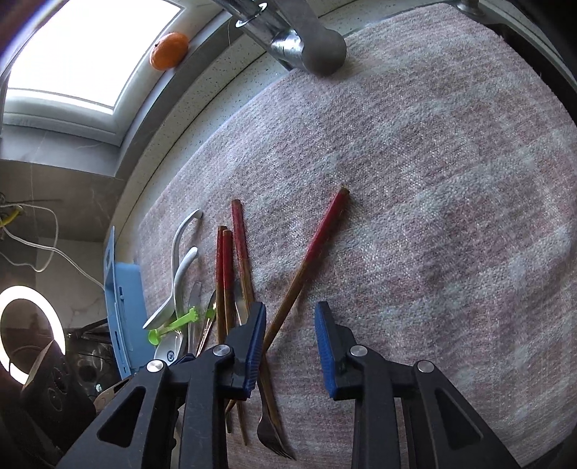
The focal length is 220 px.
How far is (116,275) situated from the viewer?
0.279 meters

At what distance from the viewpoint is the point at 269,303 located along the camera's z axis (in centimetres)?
14.8

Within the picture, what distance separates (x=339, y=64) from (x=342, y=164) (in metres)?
0.092

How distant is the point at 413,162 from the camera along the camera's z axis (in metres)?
0.101

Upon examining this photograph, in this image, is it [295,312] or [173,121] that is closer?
[295,312]

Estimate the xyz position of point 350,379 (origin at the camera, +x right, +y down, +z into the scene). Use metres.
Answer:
(0.022, 0.051, 0.065)

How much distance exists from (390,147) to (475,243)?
6.9cm

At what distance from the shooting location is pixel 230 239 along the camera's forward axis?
17.4 centimetres

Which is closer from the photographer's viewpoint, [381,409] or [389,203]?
[381,409]

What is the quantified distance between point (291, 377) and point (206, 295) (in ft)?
0.359

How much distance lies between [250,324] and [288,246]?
60mm

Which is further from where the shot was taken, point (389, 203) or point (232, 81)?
point (232, 81)

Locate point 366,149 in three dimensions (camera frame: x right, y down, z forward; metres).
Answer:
(0.045, -0.050, 0.118)

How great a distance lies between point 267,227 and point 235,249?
3.7 cm

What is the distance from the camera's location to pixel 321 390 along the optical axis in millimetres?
117

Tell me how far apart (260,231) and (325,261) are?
5.5 centimetres

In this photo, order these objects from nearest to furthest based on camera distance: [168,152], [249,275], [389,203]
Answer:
[389,203] < [249,275] < [168,152]

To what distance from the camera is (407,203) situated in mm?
102

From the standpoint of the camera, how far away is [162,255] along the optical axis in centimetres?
25.7

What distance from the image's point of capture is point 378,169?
0.372 ft

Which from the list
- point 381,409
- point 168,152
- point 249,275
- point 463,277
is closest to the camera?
point 381,409

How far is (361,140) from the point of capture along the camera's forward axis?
0.395 feet

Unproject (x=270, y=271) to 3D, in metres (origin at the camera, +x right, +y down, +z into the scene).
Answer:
(-0.012, 0.025, 0.149)
